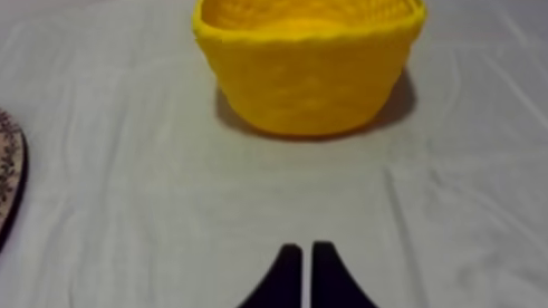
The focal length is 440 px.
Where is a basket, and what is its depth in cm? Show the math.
Pixel: (310, 74)
Edge pixels: (203, 52), (409, 52)
Apparent span = 409 − 203 = 206 px
True span ≈ 15.2 cm
Depth = focal length × true span / apparent span = 440 × 15.2 / 206 = 32.5 cm
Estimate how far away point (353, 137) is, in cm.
36.1
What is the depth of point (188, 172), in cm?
33.4
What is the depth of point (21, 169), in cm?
32.0
